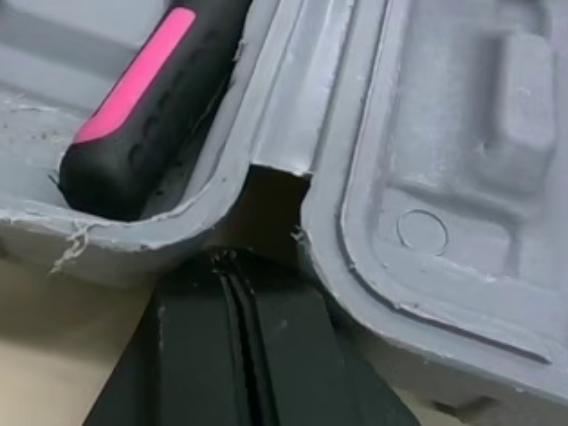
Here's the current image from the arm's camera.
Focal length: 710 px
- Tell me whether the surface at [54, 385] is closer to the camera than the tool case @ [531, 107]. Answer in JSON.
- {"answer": true}
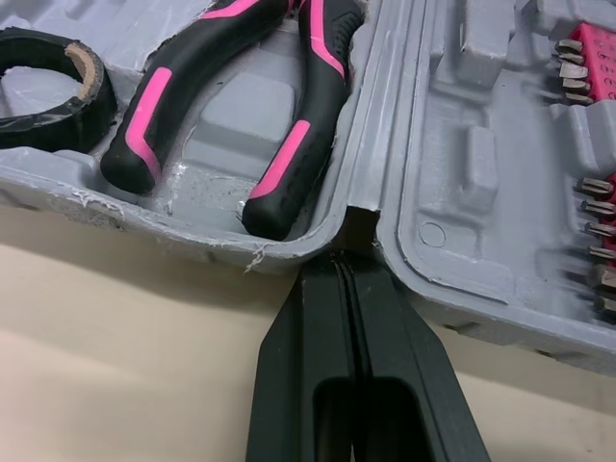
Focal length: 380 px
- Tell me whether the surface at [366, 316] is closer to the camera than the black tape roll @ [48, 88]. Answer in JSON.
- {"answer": true}
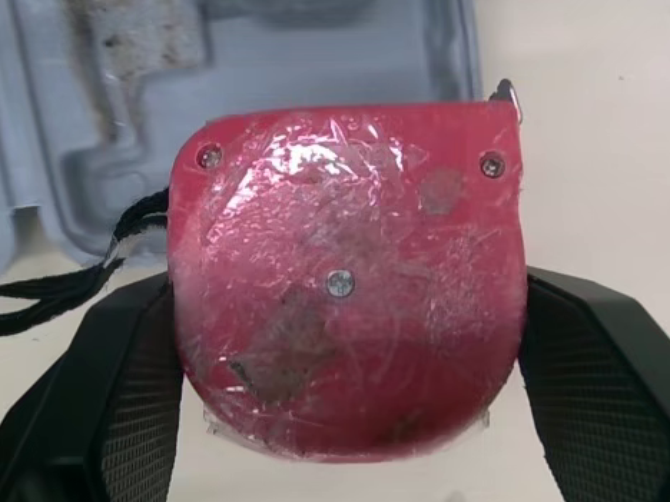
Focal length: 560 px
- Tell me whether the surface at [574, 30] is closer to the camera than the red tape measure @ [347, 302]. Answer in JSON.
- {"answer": false}
